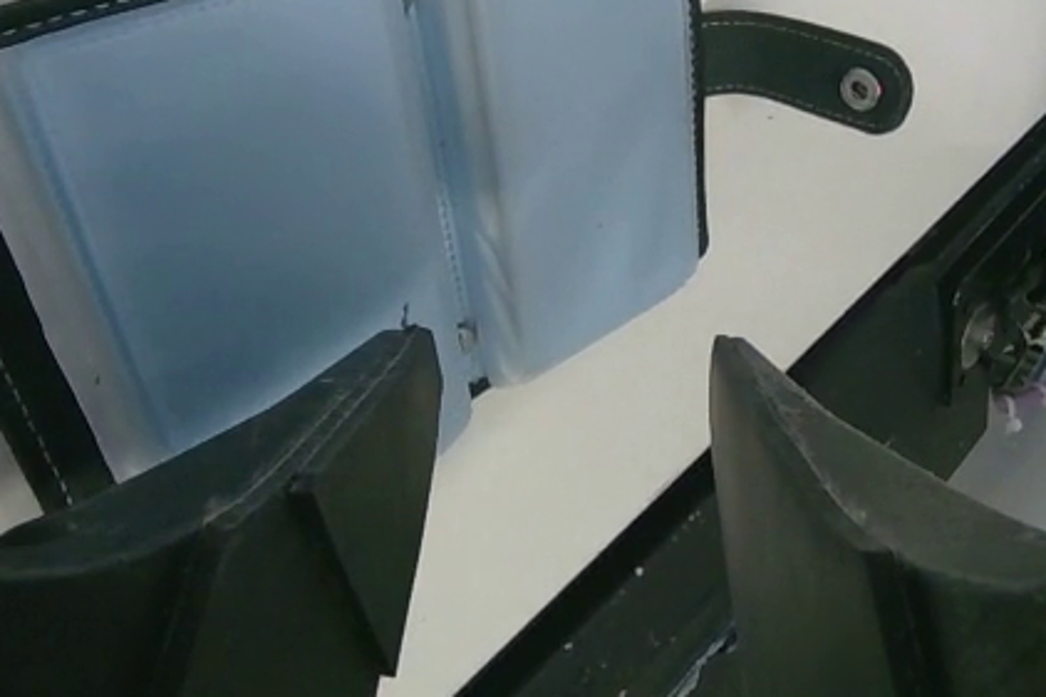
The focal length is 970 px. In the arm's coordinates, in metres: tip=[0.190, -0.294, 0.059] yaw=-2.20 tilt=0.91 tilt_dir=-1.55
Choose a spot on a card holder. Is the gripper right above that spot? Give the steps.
Card holder: pixel (172, 182)
Where the gripper would land: (416, 269)
Gap right in the image ≈ -0.041 m
Gap up in the image ≈ 0.027 m
Image right, in the arm's axes = (cos(yaw), sin(yaw)) = (cos(-2.20), sin(-2.20)) = (-0.589, -0.808)
Image up, in the arm's axes = (-sin(yaw), cos(yaw)) = (0.808, -0.589)
Move = gap right × image right + gap up × image up = -0.041 × (-0.589, -0.808) + 0.027 × (0.808, -0.589) = (0.046, 0.017) m
New position = tip + move = (0.190, -0.294) + (0.046, 0.017) = (0.236, -0.277) m
Length of the move = √(0.046² + 0.017²) = 0.049 m
Lined up (within 0.02 m)? 0.049 ≥ 0.02, so no
